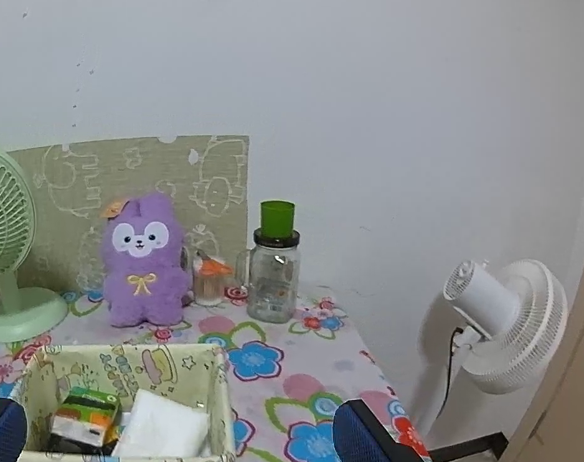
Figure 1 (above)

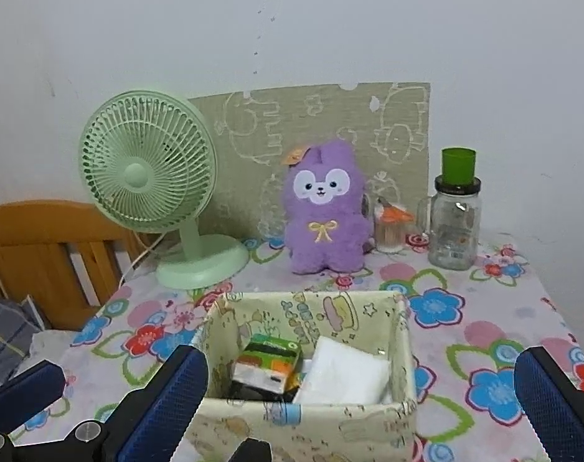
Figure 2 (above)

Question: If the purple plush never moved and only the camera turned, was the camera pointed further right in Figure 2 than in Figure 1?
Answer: no

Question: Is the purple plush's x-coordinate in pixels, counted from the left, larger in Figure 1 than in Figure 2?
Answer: no

